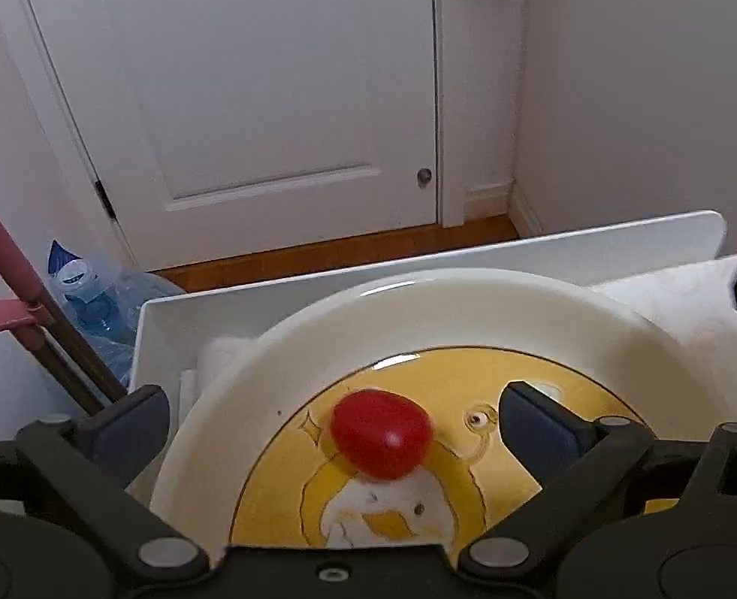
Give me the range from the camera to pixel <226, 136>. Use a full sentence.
As far as I can tell, pixel <226, 136> is 109.7 centimetres from the camera.
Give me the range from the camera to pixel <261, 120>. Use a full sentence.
As far as I can tell, pixel <261, 120> is 108.4 centimetres from the camera.
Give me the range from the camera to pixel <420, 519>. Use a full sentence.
As far as I can tell, pixel <420, 519> is 18.0 centimetres from the camera.
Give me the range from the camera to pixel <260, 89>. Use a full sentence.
As far as I can tell, pixel <260, 89> is 103.2 centimetres from the camera.
